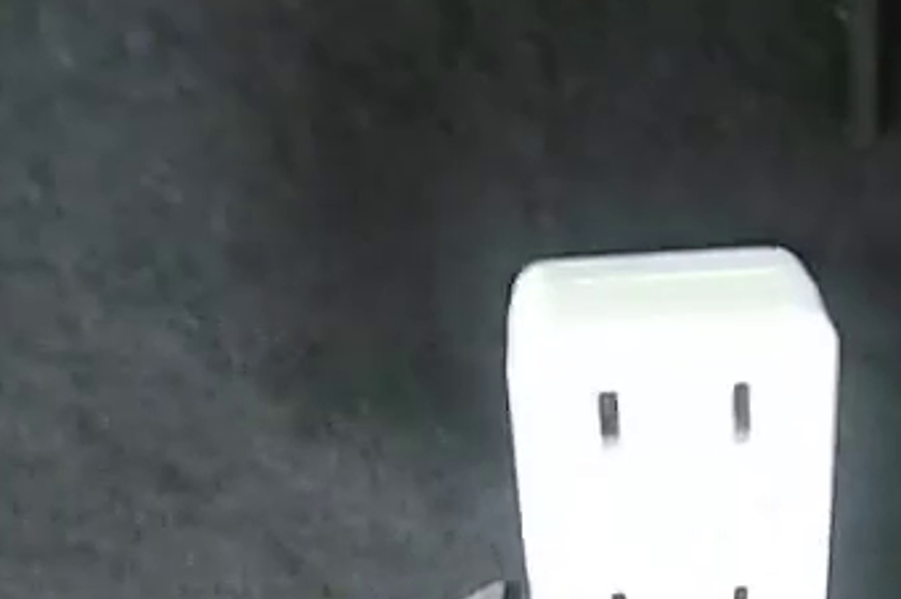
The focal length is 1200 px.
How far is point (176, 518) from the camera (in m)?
0.140
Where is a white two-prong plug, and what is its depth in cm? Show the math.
Location: (669, 375)
Endpoints: (520, 513), (830, 496)
Span in pixels = √((830 − 520)² + (513 − 496)²) = 310 px
Physical span ≈ 3.0 cm
Depth = focal length × physical span / span in pixels = 1200 × 3.0 / 310 = 11.6 cm
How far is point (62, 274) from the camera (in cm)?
12.7
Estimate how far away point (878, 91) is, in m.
0.119
